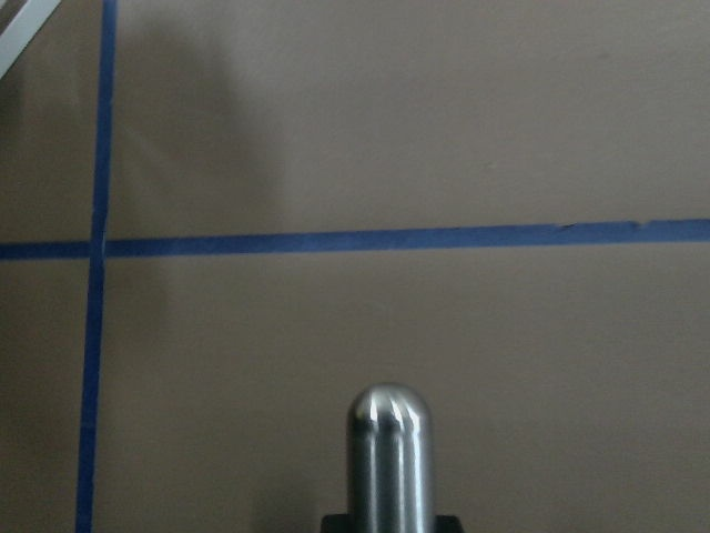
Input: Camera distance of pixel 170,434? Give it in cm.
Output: about 25.6 cm
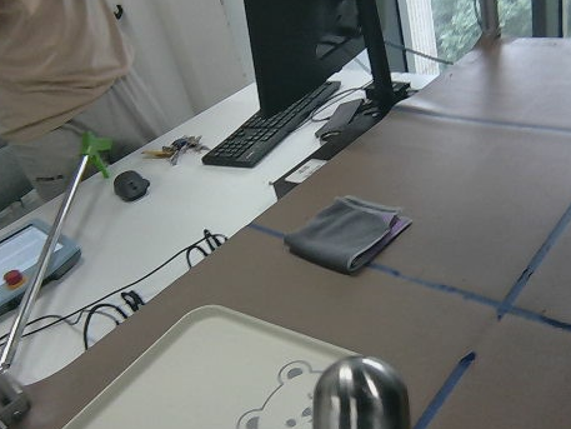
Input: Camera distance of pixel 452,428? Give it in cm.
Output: about 49.1 cm
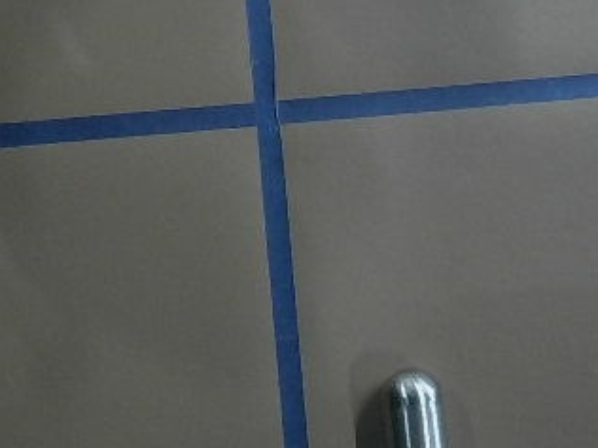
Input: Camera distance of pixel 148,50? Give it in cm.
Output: about 36.5 cm
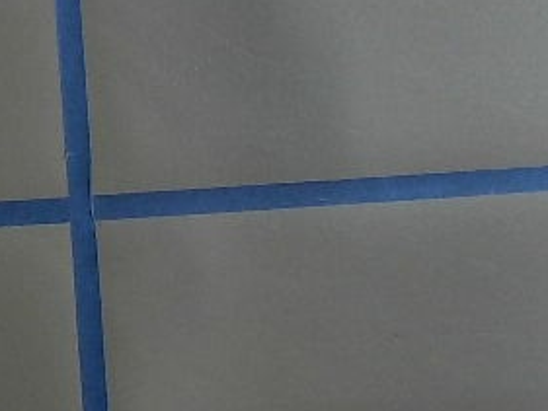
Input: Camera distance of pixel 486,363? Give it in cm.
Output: about 35.8 cm
